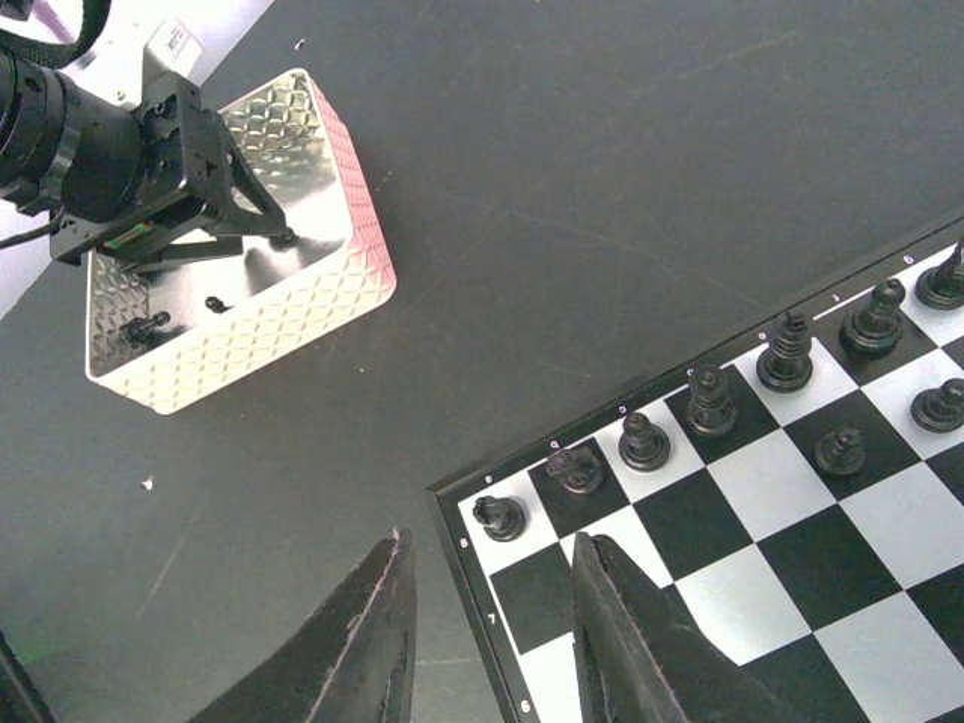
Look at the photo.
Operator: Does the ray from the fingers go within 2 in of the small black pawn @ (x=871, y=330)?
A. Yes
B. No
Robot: B.
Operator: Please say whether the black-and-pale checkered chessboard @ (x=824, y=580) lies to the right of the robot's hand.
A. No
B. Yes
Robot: B.
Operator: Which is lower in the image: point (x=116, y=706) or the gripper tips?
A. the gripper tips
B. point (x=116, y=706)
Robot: B.
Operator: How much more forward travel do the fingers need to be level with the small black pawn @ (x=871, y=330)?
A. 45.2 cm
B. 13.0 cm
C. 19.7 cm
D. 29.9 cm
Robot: B.
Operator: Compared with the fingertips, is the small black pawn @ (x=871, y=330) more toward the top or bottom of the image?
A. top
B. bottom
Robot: A.
